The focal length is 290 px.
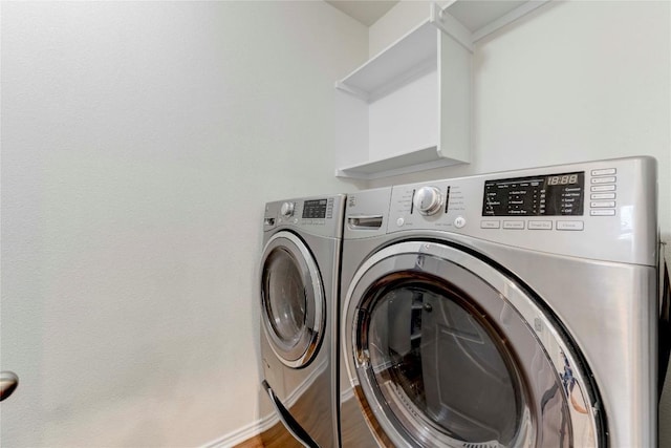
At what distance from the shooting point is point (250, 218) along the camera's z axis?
144 centimetres

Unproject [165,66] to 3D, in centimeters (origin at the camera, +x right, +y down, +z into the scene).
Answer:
(-74, -68, 124)

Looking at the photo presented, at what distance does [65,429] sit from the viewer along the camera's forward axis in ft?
3.41

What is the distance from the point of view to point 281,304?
131 cm

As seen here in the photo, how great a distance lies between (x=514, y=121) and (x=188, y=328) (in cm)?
167

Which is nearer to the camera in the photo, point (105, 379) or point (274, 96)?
point (105, 379)

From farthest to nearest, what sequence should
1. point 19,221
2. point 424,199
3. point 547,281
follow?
point 19,221 → point 424,199 → point 547,281

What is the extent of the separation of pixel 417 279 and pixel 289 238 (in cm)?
59

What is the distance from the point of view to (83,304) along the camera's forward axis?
1074 millimetres

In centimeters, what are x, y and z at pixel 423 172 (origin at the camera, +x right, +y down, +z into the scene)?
(47, -28, 154)

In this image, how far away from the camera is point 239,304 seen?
4.64 feet

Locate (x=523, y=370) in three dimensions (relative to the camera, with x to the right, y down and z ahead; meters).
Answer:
(0.34, 0.26, 0.51)

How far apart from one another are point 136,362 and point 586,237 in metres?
1.51

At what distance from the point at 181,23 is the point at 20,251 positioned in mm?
1104

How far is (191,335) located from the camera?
50.9 inches

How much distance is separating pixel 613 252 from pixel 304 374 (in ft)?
3.06

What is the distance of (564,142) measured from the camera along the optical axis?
3.51 ft

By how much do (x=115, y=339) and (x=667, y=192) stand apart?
1.96 m

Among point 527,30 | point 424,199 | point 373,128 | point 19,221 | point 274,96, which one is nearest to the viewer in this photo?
point 424,199

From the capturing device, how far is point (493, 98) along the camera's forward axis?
1.27m

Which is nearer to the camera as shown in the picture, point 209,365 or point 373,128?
point 209,365

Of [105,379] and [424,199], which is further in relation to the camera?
[105,379]

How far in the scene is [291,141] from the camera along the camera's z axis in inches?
62.4
